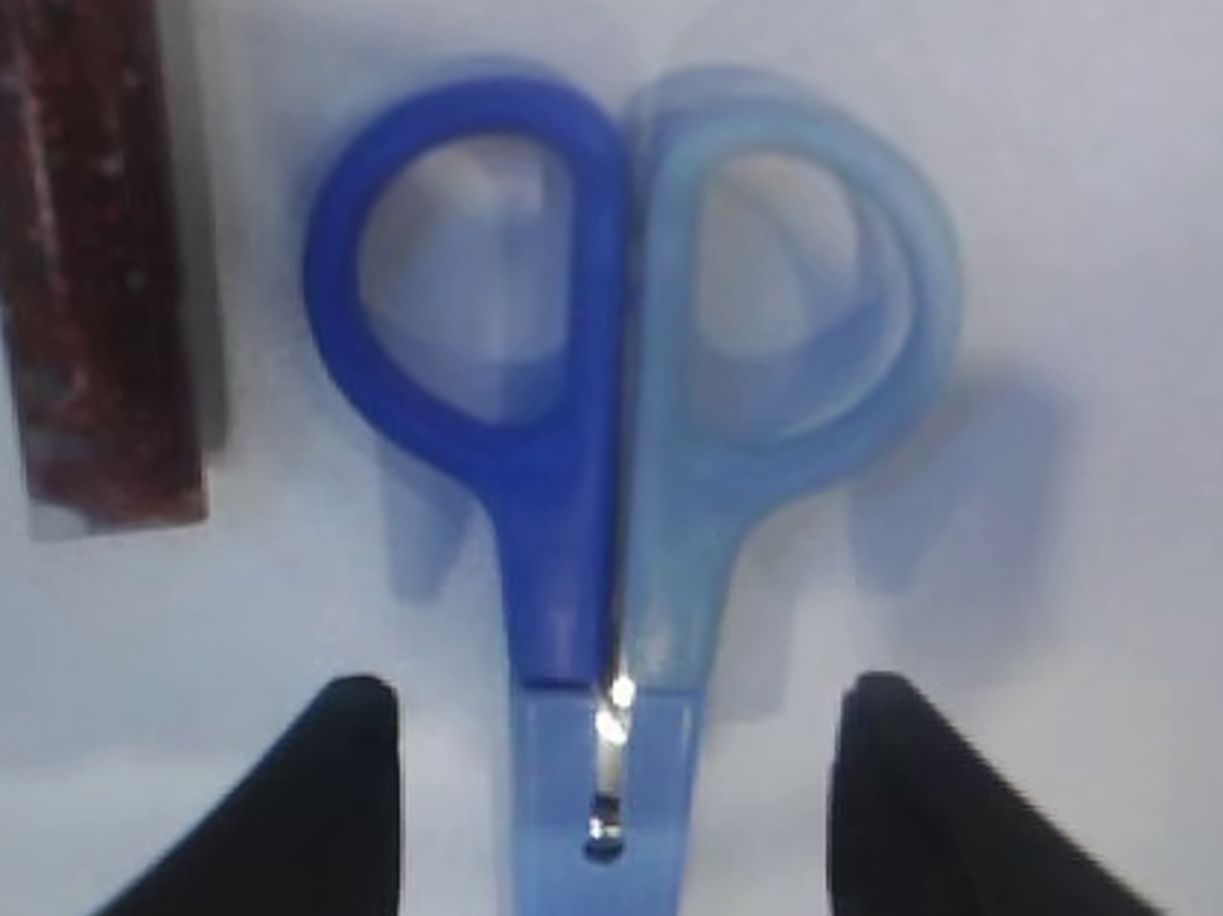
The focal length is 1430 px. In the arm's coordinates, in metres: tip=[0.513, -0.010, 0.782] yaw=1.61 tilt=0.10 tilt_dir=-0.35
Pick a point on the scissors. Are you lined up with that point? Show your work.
Scissors: pixel (617, 590)
Going straight down, the gripper lands at: (621, 694)
Gap right in the image ≈ -0.001 m
Gap up in the image ≈ 0.011 m
Image right, in the arm's axes = (cos(yaw), sin(yaw)) = (cos(1.61), sin(1.61)) = (-0.039, 0.999)
Image up, in the arm's axes = (-sin(yaw), cos(yaw)) = (-0.999, -0.039)
Move = gap right × image right + gap up × image up = -0.001 × (-0.039, 0.999) + 0.011 × (-0.999, -0.039) = (-0.011, -0.001) m
New position = tip + move = (0.513, -0.010) + (-0.011, -0.001) = (0.502, -0.011) m
Distance to move = √((-0.011)² + (-0.001)²) = 0.011 m
Lined up (within 0.02 m)? 0.011 < 0.02, so yes
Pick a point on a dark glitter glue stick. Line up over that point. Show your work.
Dark glitter glue stick: pixel (65, 123)
Going straight down, the gripper lands at: (621, 694)
Gap right in the image ≈ -0.040 m
Gap up in the image ≈ 0.054 m
Image right, in the arm's axes = (cos(yaw), sin(yaw)) = (cos(1.61), sin(1.61)) = (-0.039, 0.999)
Image up, in the arm's axes = (-sin(yaw), cos(yaw)) = (-0.999, -0.039)
Move = gap right × image right + gap up × image up = -0.040 × (-0.039, 0.999) + 0.054 × (-0.999, -0.039) = (-0.052, -0.042) m
New position = tip + move = (0.513, -0.010) + (-0.052, -0.042) = (0.461, -0.052) m
Distance to move = √((-0.052)² + (-0.042)²) = 0.067 m
Lined up to begin with (within 0.02 m)? 0.067 ≥ 0.02, so no
